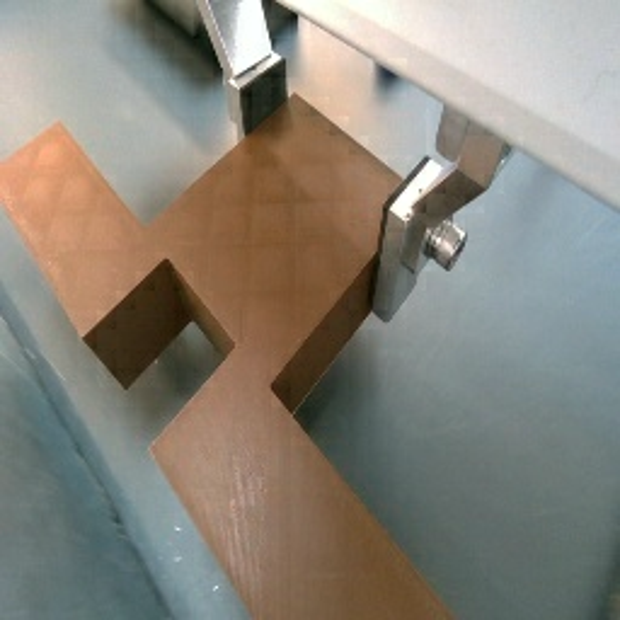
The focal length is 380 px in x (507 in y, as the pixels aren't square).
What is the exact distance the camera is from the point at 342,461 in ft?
0.508

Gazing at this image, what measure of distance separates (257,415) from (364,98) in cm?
19.6

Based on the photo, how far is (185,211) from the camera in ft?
0.445

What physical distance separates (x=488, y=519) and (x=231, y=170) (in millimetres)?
141

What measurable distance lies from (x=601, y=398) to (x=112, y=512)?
0.686 feet

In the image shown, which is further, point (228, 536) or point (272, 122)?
point (272, 122)

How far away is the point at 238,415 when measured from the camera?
0.104 meters

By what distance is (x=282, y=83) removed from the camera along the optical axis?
15.1 centimetres

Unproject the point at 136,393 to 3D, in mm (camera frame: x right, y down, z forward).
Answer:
(-74, 28, 167)

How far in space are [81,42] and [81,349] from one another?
194 millimetres

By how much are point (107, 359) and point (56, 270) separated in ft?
0.091

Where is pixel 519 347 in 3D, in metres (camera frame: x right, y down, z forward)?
(0.101, 0.013, 0.174)

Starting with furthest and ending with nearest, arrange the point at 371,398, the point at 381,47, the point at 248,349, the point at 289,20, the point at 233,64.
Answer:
the point at 289,20 → the point at 371,398 → the point at 233,64 → the point at 248,349 → the point at 381,47

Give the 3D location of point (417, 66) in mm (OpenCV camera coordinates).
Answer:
(22, -35, 72)

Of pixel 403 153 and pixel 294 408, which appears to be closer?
pixel 294 408

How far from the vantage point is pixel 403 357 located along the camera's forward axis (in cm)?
17.3

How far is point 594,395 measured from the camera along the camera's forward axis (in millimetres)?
165

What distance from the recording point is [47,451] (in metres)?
0.142

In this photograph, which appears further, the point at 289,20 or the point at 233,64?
the point at 289,20

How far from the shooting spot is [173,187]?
215 mm

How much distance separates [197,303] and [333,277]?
0.045 m

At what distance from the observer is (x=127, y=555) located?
0.434ft

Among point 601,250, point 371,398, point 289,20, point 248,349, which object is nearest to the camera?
point 248,349
